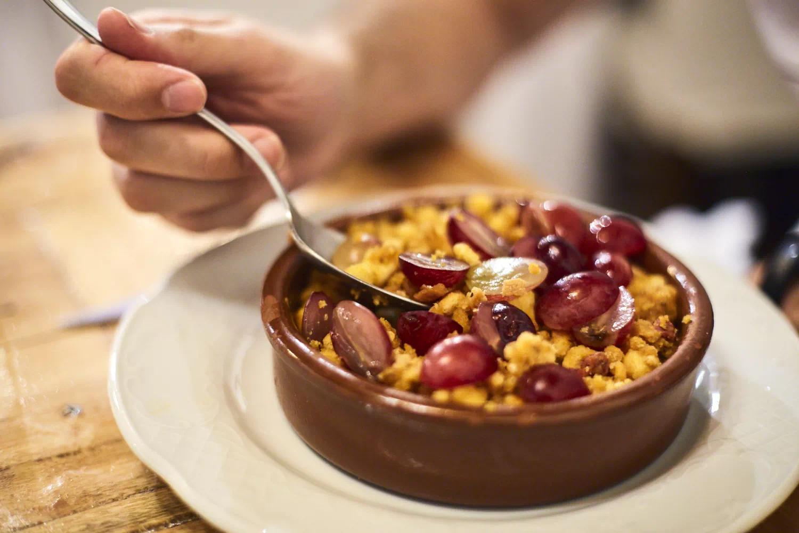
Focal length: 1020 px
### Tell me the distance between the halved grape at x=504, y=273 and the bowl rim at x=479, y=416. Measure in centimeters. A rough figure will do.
About 7 cm

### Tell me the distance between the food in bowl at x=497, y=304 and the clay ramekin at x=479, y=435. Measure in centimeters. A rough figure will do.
About 5 cm

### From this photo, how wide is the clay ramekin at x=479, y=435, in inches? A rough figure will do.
About 5 in

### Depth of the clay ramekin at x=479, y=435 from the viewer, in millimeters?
About 292 mm

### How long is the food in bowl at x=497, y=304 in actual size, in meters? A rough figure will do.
About 0.13 m

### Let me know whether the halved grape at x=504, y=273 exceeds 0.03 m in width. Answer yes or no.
No

